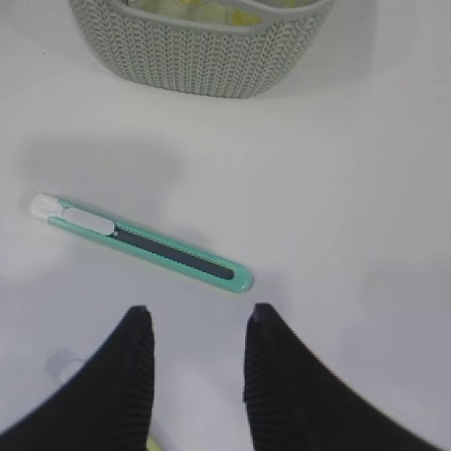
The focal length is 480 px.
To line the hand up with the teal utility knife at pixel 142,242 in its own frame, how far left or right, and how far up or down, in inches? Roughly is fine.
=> left: 1 inch / down: 2 inches
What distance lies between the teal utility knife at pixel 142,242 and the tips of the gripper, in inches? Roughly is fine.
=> 6 inches
